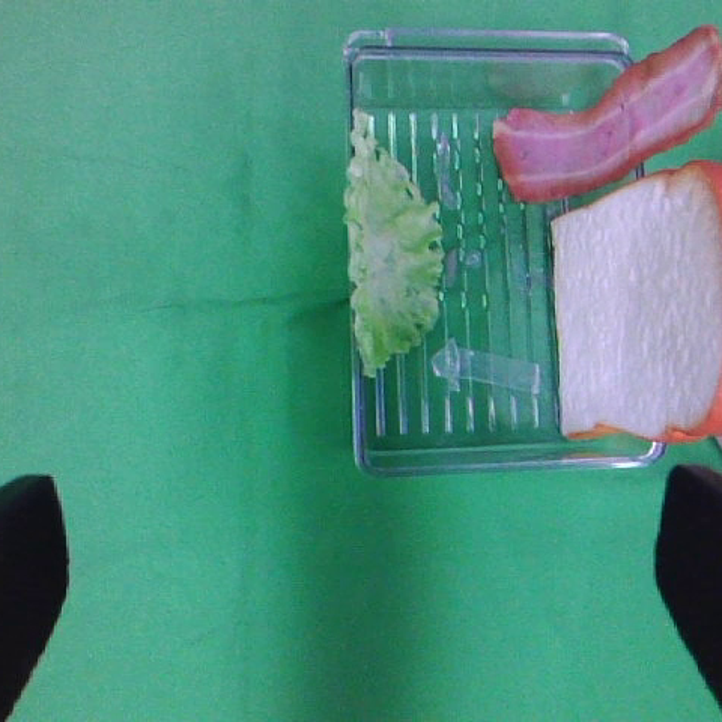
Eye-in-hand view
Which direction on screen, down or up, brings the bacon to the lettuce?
down
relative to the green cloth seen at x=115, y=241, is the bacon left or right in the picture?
right
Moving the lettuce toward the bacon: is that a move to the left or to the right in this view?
right
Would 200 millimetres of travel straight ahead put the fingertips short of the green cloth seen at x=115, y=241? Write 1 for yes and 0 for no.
1
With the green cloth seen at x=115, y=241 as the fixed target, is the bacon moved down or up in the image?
down
